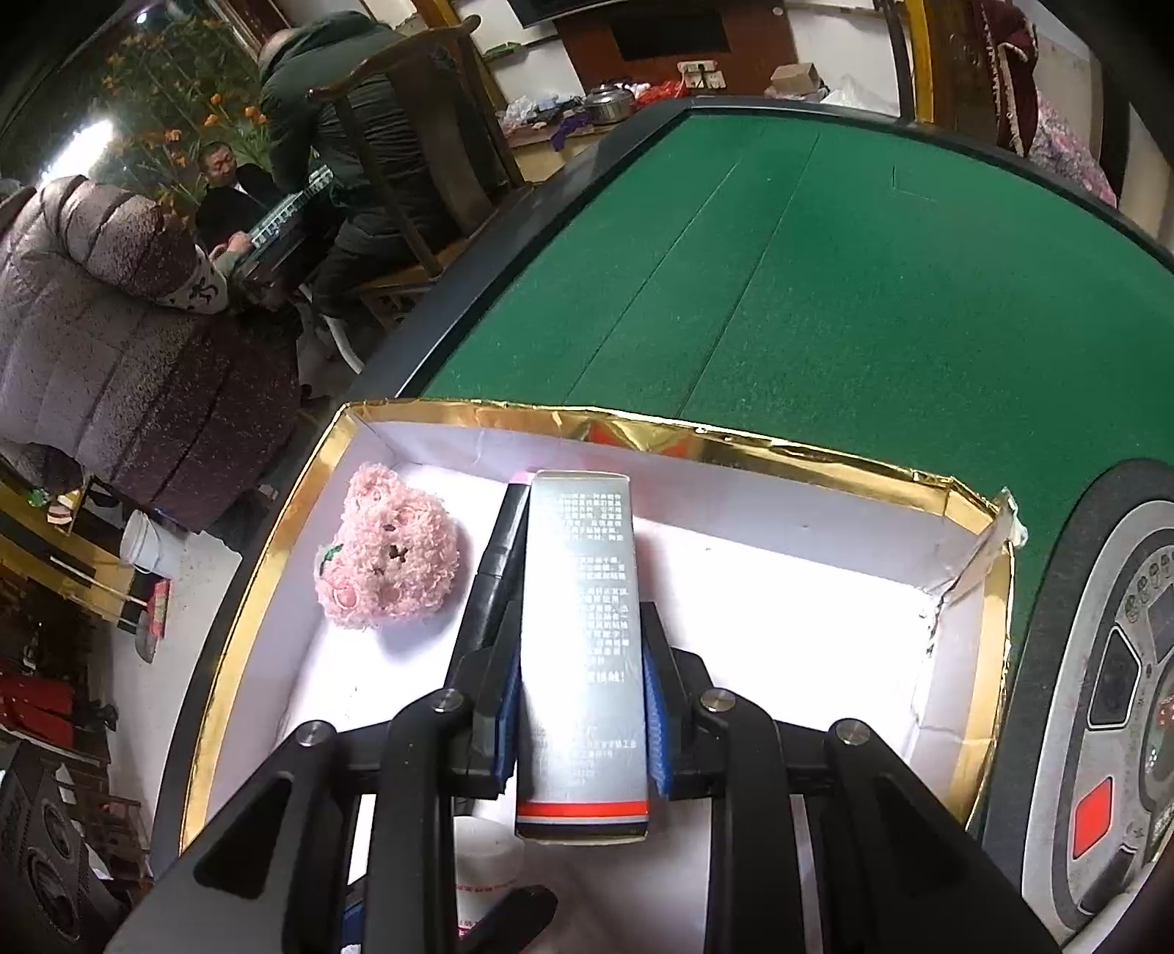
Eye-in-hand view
width of the long silver carton (cm) = 2.7
distance camera to the box (cm) = 10.5
the box at column 734, row 448–the long silver carton at column 580, row 624 distance (cm) = 5.5
the black marker at column 500, row 566 → the green felt mahjong table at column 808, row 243 length (cm) = 20.6
